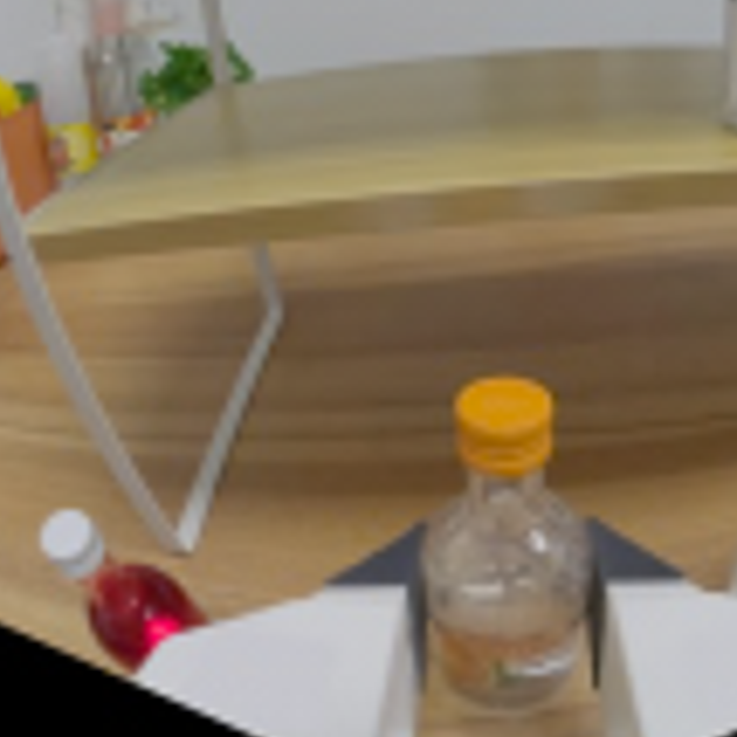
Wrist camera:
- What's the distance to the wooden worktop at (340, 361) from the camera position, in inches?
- About 14.3 inches.
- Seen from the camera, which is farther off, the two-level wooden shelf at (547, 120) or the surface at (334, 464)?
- The surface at (334, 464).
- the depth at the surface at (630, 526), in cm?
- About 23.0 centimeters.
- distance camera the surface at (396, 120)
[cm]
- About 19.4 centimeters.
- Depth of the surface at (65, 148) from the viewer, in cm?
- About 59.6 centimeters.
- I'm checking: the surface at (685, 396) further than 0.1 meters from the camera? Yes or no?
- Yes.
